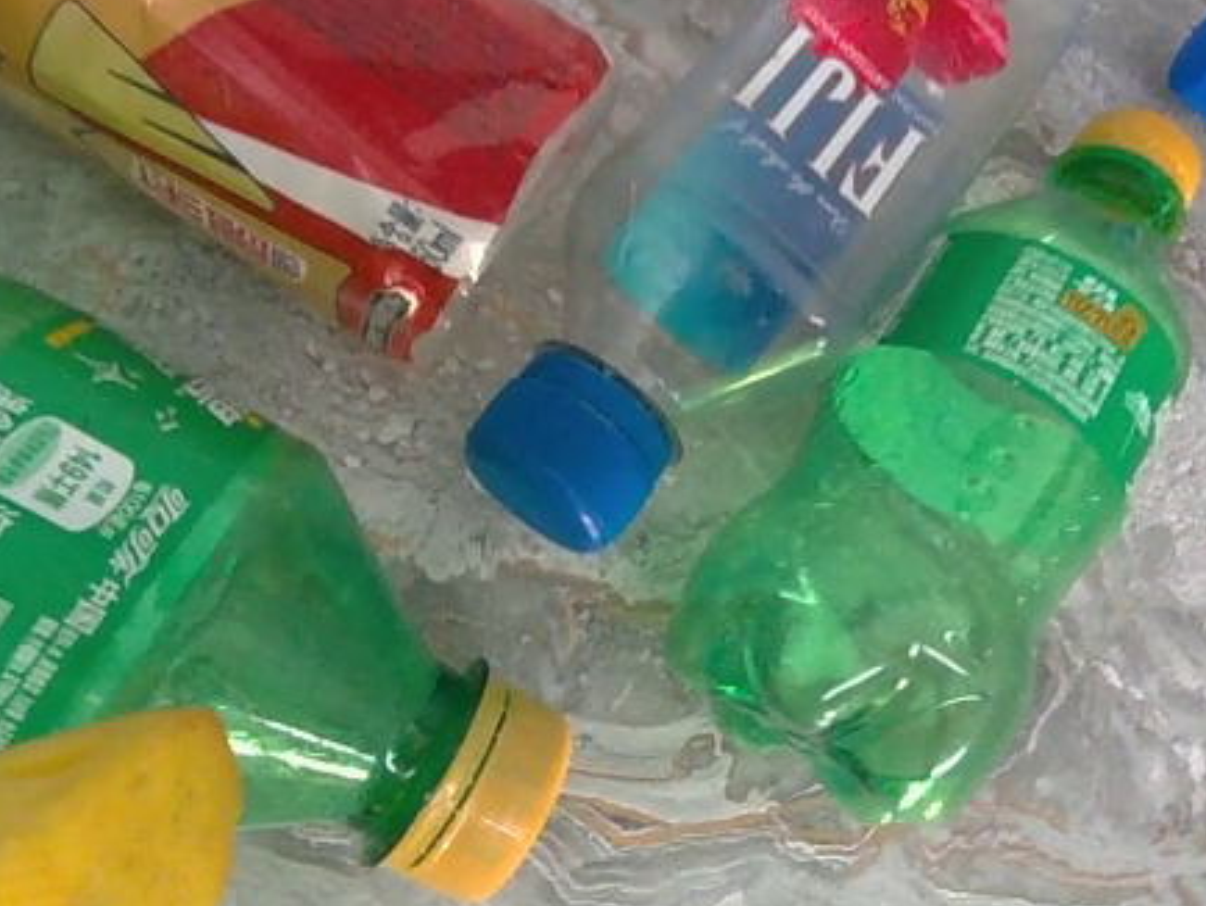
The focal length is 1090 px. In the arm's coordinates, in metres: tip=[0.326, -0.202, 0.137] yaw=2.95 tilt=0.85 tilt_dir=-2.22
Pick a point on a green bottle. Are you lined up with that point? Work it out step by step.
Green bottle: at (971, 468)
Going straight down, the gripper lands at: (546, 733)
Offset right in the image ~ 0.066 m
Offset up in the image ~ 0.042 m
Image right, in the arm's axes = (cos(yaw), sin(yaw)) = (cos(2.95), sin(2.95)) = (-0.982, 0.190)
Image up, in the arm's axes = (-sin(yaw), cos(yaw)) = (-0.190, -0.982)
Move = offset right * image right + offset up * image up = 0.066 * (-0.982, 0.190) + 0.042 * (-0.190, -0.982) = (-0.073, -0.029) m
Target = tip + move = (0.326, -0.202) + (-0.073, -0.029) = (0.253, -0.231) m
Length of the move = sqrt((-0.073)**2 + (-0.029)**2) = 0.079 m
Lined up (within 0.02 m)? 0.079 >= 0.02, so no
